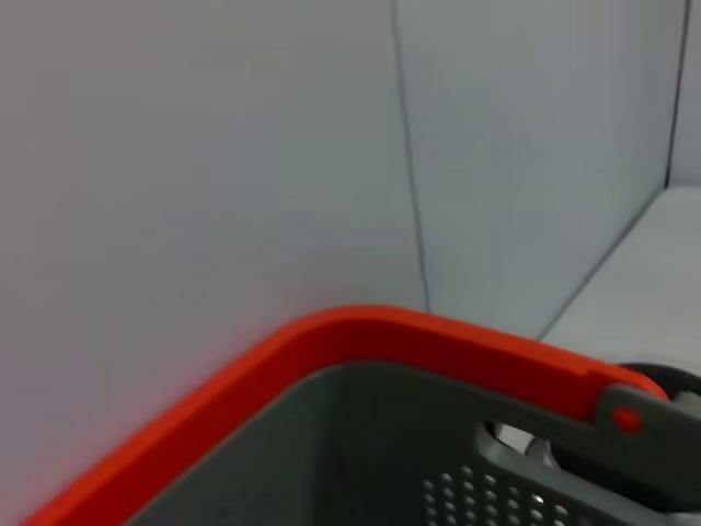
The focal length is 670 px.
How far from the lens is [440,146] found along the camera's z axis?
1.142ft

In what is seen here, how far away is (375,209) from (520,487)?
138mm

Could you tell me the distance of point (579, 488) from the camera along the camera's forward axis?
10.24 inches

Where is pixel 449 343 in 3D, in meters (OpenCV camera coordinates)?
(0.040, 0.029, 0.251)

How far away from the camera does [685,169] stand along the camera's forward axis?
0.656m

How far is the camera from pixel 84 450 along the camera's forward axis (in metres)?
0.230

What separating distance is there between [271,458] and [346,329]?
2.48 inches

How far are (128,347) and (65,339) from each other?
2.4cm

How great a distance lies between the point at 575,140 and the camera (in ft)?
1.578

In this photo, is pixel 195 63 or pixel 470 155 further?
pixel 470 155

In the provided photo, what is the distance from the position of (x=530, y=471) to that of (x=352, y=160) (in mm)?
150

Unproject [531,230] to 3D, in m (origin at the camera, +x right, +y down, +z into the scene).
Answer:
(0.130, -0.025, 0.463)

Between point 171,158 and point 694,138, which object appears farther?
point 694,138

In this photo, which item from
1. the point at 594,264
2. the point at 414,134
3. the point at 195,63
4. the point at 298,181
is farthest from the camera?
the point at 594,264

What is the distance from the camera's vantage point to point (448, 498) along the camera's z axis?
30.7cm

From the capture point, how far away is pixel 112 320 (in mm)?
225

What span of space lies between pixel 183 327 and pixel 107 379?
0.032 metres

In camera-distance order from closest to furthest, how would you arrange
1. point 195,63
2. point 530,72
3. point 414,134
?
point 195,63, point 414,134, point 530,72

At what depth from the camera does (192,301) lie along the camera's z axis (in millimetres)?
248

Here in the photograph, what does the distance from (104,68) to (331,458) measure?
18.8 cm

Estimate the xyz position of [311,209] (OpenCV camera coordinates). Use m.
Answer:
(-0.013, -0.024, 0.283)

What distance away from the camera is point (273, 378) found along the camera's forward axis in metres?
0.263

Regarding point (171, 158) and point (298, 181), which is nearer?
point (171, 158)
